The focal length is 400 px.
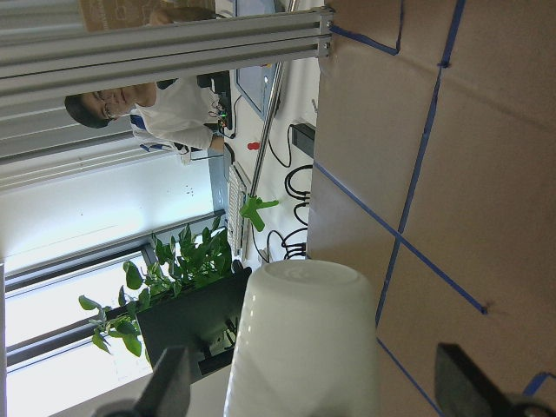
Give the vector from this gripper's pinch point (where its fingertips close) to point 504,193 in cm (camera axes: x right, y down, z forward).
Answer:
(22.3, -7.4, 26.2)

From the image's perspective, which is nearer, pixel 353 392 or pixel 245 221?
pixel 353 392

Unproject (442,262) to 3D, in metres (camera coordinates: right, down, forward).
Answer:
(0.214, 0.072, 0.533)

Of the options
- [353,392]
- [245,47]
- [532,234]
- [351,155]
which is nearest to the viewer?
[353,392]

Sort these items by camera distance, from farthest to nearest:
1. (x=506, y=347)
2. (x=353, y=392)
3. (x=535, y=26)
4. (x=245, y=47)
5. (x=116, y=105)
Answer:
(x=116, y=105) → (x=245, y=47) → (x=506, y=347) → (x=535, y=26) → (x=353, y=392)

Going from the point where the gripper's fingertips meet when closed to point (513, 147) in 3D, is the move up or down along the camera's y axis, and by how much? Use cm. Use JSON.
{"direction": "up", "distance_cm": 11.8}

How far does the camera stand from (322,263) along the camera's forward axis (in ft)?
0.603

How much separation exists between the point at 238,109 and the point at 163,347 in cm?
71.1

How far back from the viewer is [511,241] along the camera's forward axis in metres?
0.431

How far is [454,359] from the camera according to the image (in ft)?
0.429

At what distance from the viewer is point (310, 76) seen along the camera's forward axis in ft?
2.684

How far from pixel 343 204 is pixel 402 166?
0.584 ft

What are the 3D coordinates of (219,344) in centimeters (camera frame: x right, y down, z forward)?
(-18.3, 41.1, 122.3)

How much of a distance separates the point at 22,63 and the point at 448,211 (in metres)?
0.515

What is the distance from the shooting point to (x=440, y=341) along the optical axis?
1.916 ft

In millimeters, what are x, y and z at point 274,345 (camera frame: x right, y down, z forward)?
(-2, 51, 151)

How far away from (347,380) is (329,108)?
0.564m

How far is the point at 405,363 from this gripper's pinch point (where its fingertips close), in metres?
0.591

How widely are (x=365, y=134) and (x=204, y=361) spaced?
879mm

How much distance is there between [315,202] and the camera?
801mm

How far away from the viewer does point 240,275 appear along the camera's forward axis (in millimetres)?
1091

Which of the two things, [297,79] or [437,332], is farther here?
[297,79]

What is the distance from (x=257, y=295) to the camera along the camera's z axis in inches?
6.27

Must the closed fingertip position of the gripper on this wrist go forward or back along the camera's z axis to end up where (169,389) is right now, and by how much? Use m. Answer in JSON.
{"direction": "back", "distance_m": 0.039}

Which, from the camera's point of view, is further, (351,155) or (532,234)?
(351,155)

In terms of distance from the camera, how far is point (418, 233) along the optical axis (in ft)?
1.836

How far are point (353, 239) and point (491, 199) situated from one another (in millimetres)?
299
